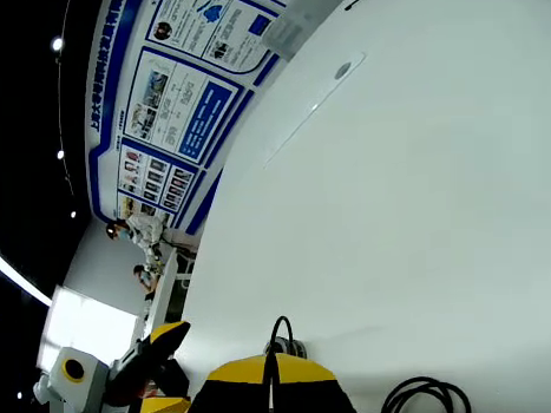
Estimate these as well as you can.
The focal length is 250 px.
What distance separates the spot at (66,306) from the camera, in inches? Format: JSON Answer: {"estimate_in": 108.3}
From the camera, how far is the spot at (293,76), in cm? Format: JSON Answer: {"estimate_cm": 66.8}
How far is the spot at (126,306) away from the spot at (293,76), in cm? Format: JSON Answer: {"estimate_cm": 411.5}
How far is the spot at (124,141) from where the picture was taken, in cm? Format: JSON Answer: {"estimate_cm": 250.1}
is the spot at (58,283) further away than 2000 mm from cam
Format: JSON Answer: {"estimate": true}
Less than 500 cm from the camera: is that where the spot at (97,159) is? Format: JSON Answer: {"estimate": true}
